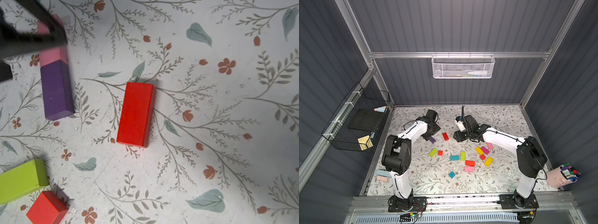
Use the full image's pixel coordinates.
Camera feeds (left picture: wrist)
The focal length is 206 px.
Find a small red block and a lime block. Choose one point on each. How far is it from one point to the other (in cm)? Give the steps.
Small red block: at (46, 212), depth ≈ 21.0 cm
Lime block: at (19, 181), depth ≈ 22.4 cm
Gap in the image plane ≈ 4.6 cm
Depth gap = 22.4 - 21.0 = 1.4 cm
Total distance = √(gap in the image plane² + depth gap²) = √(4.6² + 1.4²) = 4.8 cm
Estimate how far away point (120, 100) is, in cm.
22.9
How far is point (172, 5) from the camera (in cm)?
23.4
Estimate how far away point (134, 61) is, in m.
0.233
